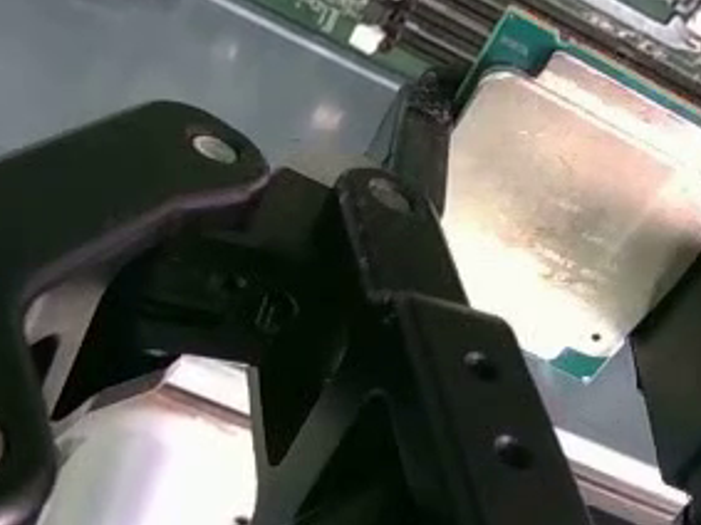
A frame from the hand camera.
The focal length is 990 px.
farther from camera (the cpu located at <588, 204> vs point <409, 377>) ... the cpu located at <588, 204>
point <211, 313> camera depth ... 11.1cm
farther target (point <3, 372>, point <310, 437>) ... point <310, 437>
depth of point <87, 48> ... 27.6cm
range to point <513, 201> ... 14.6cm
